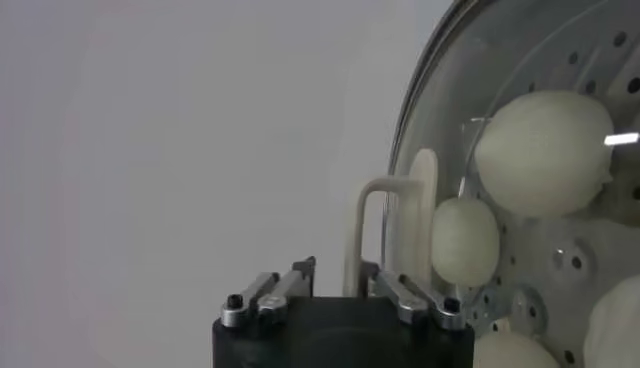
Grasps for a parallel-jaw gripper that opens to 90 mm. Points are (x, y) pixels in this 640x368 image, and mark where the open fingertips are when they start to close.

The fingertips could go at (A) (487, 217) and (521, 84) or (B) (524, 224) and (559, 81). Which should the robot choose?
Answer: B

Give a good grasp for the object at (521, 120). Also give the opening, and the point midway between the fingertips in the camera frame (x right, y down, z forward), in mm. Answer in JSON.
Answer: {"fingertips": [[540, 238], [564, 72]], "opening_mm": 90, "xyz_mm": [125, -15, 176]}

